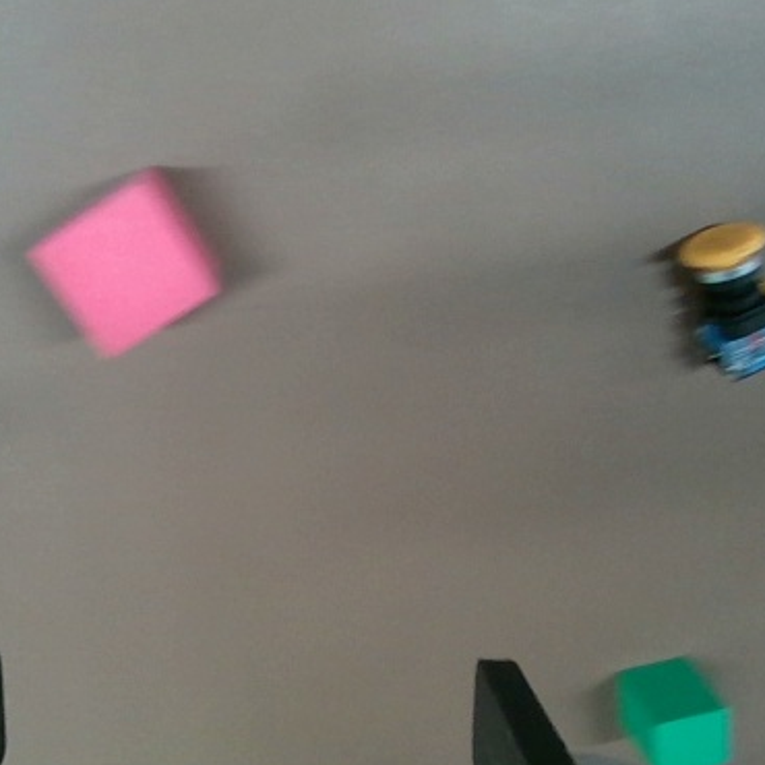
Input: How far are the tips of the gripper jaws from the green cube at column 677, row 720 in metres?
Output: Estimated at 0.45 m.
